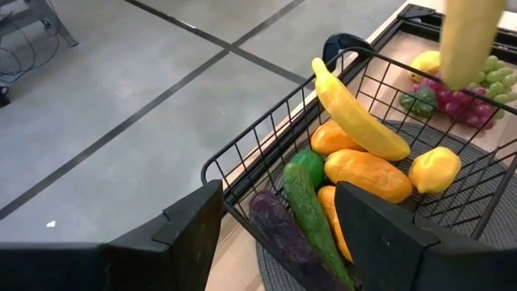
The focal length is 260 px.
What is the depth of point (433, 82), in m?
0.407
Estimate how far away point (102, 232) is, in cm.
127.5
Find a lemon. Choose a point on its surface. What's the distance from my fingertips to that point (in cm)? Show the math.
Where the fingertips would meet: at (284, 193), depth ≈ 11.0 cm
Lemon: at (434, 169), depth ≈ 30.7 cm
Forward = object depth - fingertip depth = 30.7 - 11.0 = 19.7 cm
Right of the fingertips ≈ 19.6 cm
Down from the fingertips ≈ 0.6 cm
Straight-line distance = √(forward² + right² + down²) = √(19.7² + 19.6² + 0.6²) = 27.8 cm
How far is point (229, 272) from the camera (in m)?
0.322
